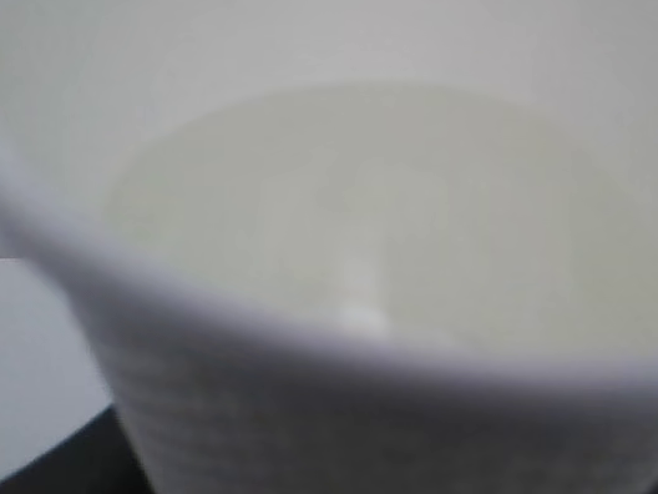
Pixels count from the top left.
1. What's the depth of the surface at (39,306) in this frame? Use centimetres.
38.7
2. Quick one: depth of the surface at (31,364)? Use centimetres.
34.6
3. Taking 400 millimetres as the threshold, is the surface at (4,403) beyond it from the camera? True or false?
false
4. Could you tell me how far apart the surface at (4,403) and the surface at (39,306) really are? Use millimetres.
78
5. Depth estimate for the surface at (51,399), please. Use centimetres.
32.6
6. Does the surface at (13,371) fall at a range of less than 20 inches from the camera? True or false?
true
